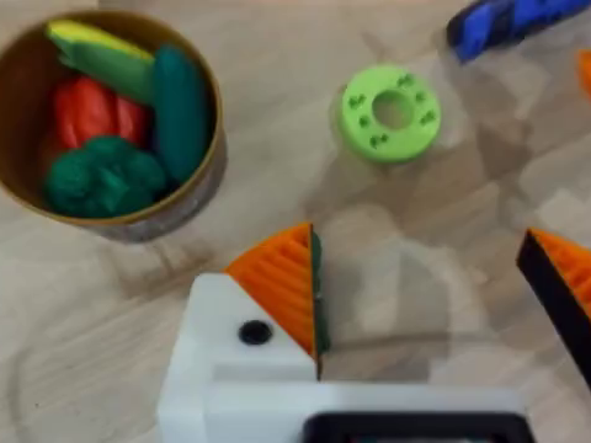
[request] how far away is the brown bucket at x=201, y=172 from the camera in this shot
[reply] The estimated depth of the brown bucket at x=201, y=172 from the camera is 10.5 inches.
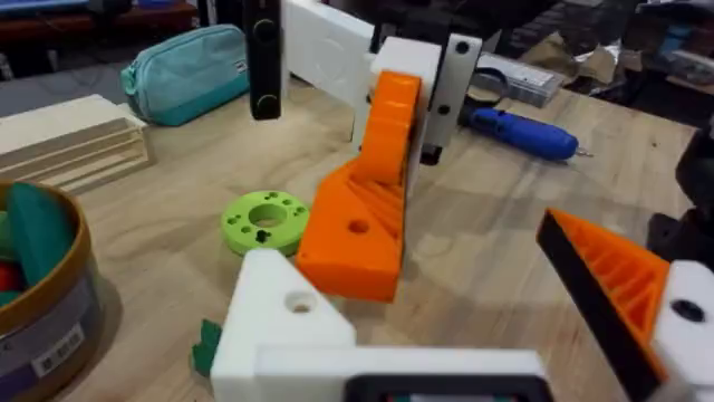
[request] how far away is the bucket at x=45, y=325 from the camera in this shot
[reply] The estimated depth of the bucket at x=45, y=325 from the camera is 9.1 inches.
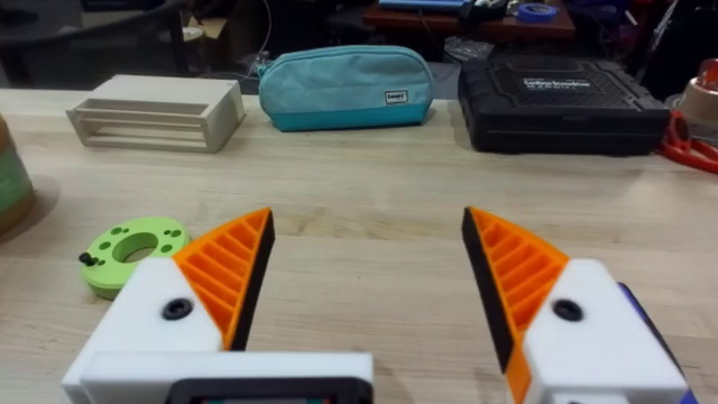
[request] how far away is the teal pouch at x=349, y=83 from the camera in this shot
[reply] The estimated depth of the teal pouch at x=349, y=83 from the camera is 21.4 inches.
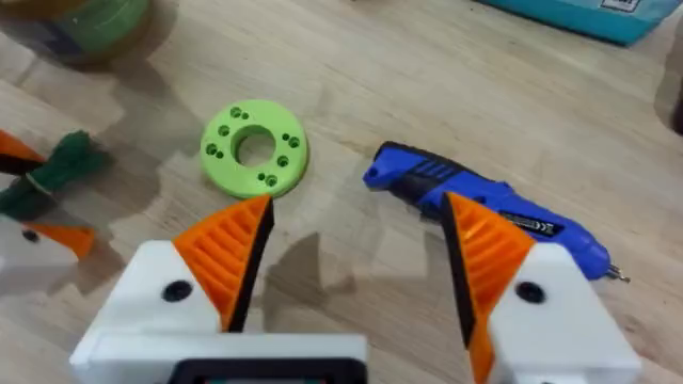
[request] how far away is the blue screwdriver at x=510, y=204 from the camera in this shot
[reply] The estimated depth of the blue screwdriver at x=510, y=204 from the camera is 12.0 inches.
